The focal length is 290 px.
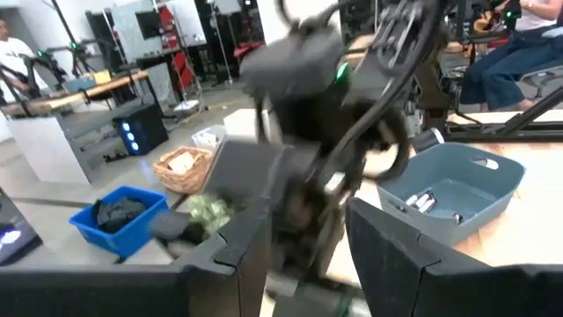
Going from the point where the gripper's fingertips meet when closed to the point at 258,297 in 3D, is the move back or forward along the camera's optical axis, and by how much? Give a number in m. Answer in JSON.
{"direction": "back", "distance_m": 0.029}

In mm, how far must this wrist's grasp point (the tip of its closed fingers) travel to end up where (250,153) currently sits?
51

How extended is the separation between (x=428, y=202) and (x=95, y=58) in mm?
4369

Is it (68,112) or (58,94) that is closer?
(58,94)

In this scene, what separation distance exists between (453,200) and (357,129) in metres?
0.403

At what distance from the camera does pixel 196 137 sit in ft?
9.326

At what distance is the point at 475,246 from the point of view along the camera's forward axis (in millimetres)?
412

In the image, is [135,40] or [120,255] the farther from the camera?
[135,40]

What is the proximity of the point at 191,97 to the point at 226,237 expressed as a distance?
520.3cm

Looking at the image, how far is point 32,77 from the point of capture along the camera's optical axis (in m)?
2.884

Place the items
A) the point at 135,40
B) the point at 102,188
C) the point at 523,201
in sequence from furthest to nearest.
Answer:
the point at 135,40 > the point at 102,188 > the point at 523,201

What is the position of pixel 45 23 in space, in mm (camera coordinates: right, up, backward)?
(-3159, 1821, -3728)

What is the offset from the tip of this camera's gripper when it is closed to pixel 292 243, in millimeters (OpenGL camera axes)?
(-5, -28, -54)

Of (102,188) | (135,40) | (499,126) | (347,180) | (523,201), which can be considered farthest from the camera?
(135,40)

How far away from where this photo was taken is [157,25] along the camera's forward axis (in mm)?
3834

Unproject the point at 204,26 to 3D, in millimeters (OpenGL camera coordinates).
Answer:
(-1313, 2209, -4663)

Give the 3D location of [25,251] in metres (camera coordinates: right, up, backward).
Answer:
(-1.928, -0.673, -2.105)

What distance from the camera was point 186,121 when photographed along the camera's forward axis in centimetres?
423.5

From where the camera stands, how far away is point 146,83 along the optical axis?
147.49 inches

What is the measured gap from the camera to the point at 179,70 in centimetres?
444.7

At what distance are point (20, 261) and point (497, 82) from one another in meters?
3.695

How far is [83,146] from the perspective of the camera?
328.3cm

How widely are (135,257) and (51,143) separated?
1939 mm

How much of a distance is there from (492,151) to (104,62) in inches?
168.51

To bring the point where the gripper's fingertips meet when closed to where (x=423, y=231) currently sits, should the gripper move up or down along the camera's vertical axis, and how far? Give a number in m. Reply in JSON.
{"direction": "down", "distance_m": 0.079}

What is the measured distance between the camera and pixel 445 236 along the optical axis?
389 millimetres
